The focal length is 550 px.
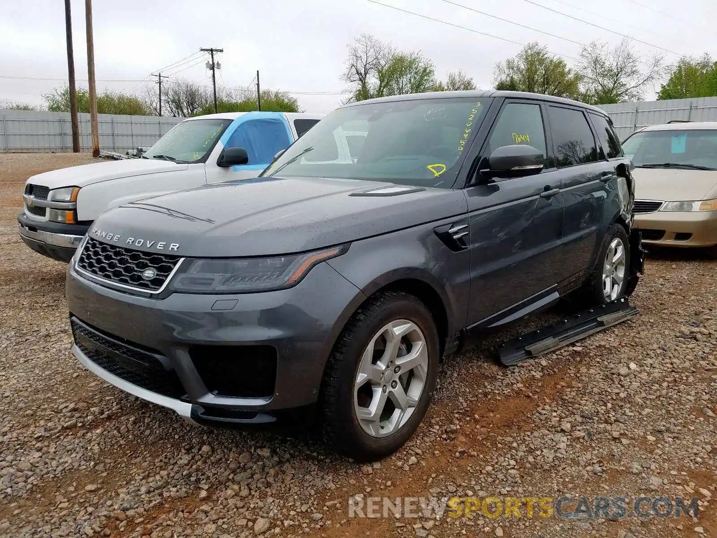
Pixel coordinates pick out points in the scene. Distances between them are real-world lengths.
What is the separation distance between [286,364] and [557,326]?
2.75m

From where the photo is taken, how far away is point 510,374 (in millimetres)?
3646

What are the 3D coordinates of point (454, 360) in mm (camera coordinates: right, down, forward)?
(677, 645, 3848)

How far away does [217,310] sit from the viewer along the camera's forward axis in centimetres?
212

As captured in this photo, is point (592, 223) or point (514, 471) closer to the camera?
point (514, 471)

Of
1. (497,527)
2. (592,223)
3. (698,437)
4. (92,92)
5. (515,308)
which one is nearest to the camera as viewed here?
(497,527)

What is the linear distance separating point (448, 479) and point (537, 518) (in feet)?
1.38

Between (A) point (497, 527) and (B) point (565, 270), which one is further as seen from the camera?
(B) point (565, 270)

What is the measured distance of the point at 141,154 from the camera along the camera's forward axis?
7047 mm

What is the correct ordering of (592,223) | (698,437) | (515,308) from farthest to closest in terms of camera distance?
1. (592,223)
2. (515,308)
3. (698,437)

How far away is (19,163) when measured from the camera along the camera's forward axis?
21750mm

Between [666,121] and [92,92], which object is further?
[666,121]

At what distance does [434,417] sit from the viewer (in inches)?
121

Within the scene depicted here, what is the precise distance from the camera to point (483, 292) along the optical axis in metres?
3.09

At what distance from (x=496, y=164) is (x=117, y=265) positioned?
197cm

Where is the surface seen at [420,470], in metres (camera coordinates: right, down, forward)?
(0.29, 0.95, 2.59)

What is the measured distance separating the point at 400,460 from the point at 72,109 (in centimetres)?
2673

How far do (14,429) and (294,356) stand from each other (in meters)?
1.86

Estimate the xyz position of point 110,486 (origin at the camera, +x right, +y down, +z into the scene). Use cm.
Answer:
(-112, 98, 247)

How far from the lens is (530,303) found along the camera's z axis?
362 centimetres

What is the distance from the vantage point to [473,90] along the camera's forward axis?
373cm

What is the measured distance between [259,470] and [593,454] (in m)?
1.64

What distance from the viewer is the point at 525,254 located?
3404 mm
